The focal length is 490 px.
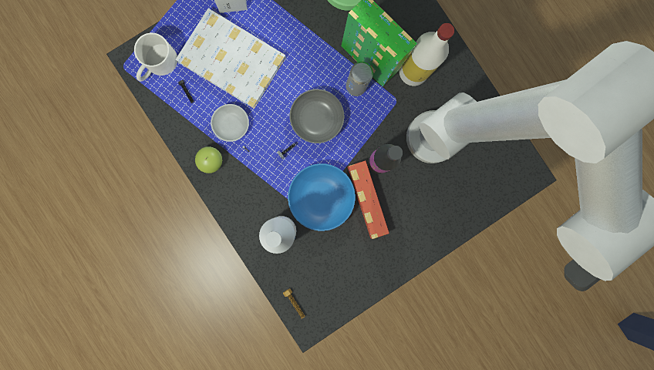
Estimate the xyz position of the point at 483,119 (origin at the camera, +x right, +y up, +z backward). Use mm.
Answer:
(267, 111, -840)

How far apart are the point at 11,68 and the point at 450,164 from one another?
1.709m

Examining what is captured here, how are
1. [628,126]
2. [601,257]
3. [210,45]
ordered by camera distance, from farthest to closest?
1. [210,45]
2. [601,257]
3. [628,126]

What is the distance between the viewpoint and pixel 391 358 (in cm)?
192.1

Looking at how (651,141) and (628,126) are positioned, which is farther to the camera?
(651,141)

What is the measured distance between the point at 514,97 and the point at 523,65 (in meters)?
1.377

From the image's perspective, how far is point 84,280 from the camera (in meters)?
1.884

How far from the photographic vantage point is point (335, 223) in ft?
4.011

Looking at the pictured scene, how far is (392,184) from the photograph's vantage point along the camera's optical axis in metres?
1.263

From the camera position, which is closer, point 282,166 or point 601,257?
point 601,257

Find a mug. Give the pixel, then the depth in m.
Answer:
(153, 55), 1.245 m

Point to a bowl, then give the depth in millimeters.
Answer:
(230,122), 1247 millimeters

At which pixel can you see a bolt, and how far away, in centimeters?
[294, 302], 122.8 centimeters

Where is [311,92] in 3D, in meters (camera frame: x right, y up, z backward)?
(-0.038, 0.232, -1.233)

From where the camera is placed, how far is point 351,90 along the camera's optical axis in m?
1.223

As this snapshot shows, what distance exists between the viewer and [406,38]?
1.054m

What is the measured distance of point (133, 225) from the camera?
1.900 metres

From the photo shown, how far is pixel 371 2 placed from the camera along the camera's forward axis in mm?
1054

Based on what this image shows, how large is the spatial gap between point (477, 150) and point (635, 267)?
1.179 meters

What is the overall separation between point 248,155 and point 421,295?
102.7 cm
